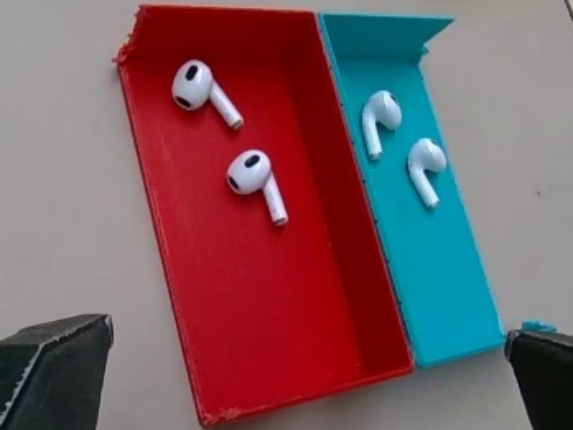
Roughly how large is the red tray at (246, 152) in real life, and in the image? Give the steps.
Actual size ≈ 14.8 cm
Edge pixels: (210, 6), (308, 399)
Size in pixels = √((308 − 210)² + (399 − 6)²) = 405 px
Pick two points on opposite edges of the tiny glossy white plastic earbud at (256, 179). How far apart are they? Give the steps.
Actual size ≈ 2.6 cm
Edge pixels: (235, 158), (284, 207)
Size in pixels = √((284 − 235)² + (207 − 158)²) = 69 px
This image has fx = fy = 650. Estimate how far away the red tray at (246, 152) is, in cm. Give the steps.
Distance = focal length × actual size ÷ size in pixels = 650 × 14.8 ÷ 405 = 23.8 cm
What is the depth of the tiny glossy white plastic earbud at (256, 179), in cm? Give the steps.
Distance = focal length × actual size ÷ size in pixels = 650 × 2.6 ÷ 69 = 24.5 cm
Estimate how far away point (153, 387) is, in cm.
22.2
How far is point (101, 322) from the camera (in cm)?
10.3
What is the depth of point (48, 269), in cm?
21.9
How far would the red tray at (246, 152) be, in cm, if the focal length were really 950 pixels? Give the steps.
Distance = focal length × actual size ÷ size in pixels = 950 × 14.8 ÷ 405 = 34.7 cm
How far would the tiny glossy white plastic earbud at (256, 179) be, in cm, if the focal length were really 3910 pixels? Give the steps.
Distance = focal length × actual size ÷ size in pixels = 3910 × 2.6 ÷ 69 = 147.3 cm
